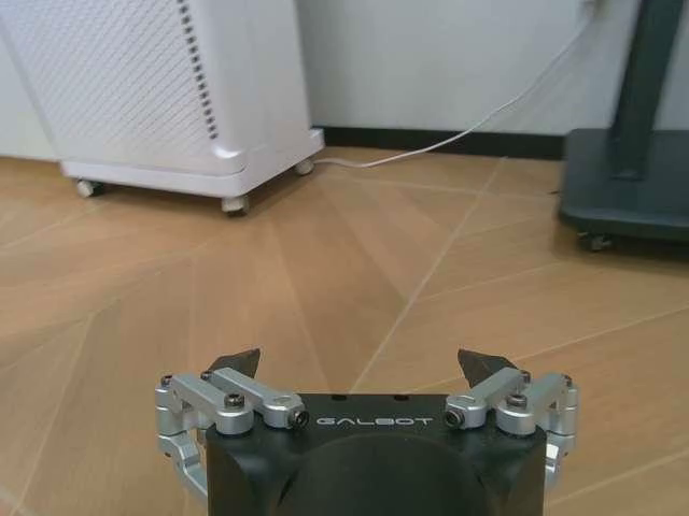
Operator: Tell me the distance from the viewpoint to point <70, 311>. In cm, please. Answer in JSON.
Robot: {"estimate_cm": 61.5}
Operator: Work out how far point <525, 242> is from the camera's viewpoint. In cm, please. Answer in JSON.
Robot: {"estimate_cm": 66.6}
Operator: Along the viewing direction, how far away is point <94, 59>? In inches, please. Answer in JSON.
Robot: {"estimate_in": 30.9}
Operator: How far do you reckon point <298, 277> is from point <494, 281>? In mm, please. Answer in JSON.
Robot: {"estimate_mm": 282}
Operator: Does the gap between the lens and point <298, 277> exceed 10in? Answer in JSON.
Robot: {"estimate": true}
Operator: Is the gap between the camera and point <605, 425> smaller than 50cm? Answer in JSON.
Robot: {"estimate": true}
